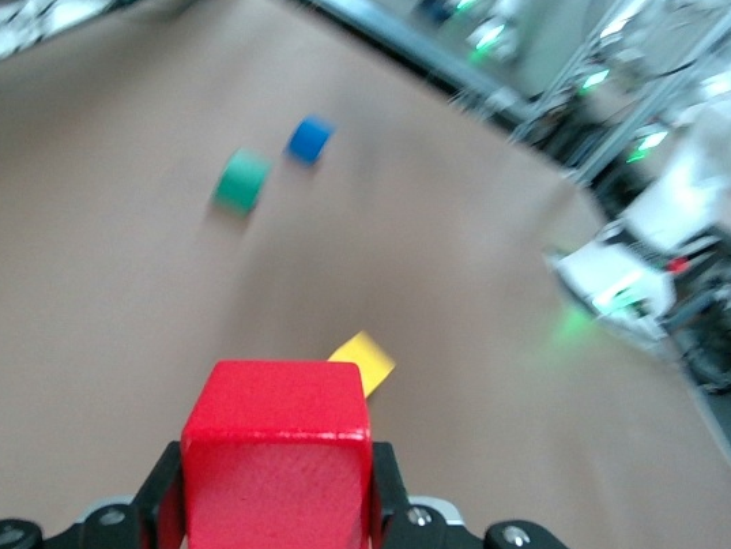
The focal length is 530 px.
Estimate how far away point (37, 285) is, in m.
0.462
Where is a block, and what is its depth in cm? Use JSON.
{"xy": [275, 476], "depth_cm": 13.7}
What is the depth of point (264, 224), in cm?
69.2
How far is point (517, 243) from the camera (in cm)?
106.0
